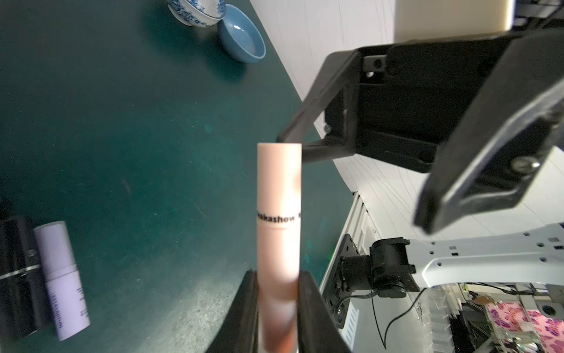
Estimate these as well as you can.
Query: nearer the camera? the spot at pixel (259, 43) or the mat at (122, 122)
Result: Looks like the mat at (122, 122).
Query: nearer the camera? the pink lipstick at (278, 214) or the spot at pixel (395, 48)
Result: Looks like the pink lipstick at (278, 214).
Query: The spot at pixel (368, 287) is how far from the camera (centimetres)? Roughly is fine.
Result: 41 cm from the camera.
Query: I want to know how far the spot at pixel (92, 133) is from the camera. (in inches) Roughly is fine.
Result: Its depth is about 8 in.
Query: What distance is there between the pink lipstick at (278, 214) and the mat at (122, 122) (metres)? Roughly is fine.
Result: approx 0.24 m
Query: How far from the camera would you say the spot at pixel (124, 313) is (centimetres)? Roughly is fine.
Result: Roughly 18 cm.
